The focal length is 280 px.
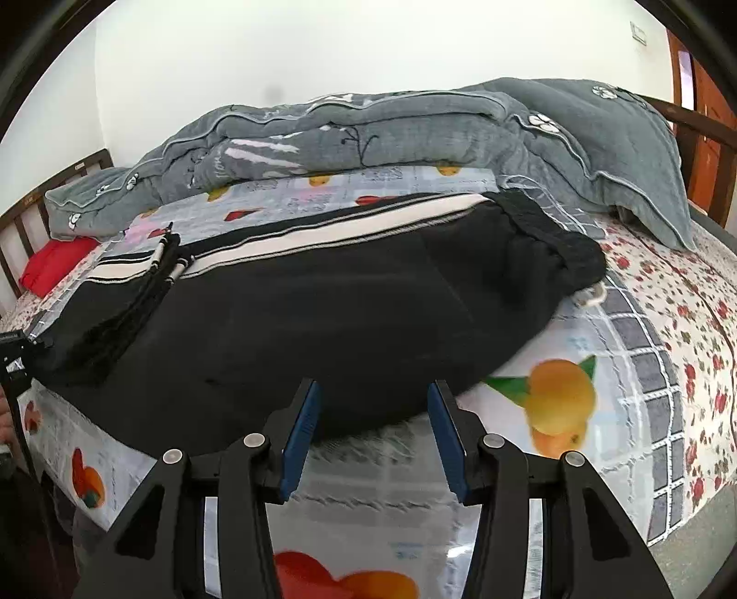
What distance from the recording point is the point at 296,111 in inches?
18.90

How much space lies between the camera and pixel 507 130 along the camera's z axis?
0.40 metres

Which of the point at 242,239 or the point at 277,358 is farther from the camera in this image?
the point at 242,239

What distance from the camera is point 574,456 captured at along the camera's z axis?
62 millimetres

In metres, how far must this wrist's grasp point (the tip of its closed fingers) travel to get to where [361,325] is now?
0.06

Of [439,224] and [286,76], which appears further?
[286,76]

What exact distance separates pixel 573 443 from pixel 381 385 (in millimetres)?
119

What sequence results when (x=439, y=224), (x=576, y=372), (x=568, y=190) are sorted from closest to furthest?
(x=576, y=372)
(x=439, y=224)
(x=568, y=190)

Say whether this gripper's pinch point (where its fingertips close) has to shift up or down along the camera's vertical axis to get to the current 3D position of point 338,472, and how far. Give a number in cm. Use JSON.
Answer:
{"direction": "down", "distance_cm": 4.6}

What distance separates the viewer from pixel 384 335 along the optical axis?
6.61 inches

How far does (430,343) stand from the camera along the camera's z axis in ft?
0.52

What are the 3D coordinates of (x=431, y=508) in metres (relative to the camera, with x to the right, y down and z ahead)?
(0.029, 0.098, 0.117)

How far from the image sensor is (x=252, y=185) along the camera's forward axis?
512 millimetres

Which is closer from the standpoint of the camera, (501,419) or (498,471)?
(498,471)

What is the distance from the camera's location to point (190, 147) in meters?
0.52

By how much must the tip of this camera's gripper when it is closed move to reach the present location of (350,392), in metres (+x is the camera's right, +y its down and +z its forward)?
(-0.013, 0.005, 0.016)

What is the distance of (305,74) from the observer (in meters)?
0.57

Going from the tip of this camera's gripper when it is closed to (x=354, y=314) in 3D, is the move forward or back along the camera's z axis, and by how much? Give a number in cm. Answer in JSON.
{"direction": "forward", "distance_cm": 5.6}

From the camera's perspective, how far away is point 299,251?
10.80 inches

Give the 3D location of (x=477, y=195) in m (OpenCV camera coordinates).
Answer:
(0.104, -0.119, 0.255)

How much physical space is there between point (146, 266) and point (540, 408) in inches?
16.78

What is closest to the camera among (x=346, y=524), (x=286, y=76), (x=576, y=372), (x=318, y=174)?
(x=346, y=524)

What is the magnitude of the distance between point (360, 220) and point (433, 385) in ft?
0.73

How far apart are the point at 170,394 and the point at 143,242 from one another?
1.628 ft

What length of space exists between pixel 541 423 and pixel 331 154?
1.684 ft

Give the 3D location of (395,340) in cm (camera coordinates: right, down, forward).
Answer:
(1.3, 1.5, 16.5)

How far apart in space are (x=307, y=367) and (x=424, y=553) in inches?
4.85
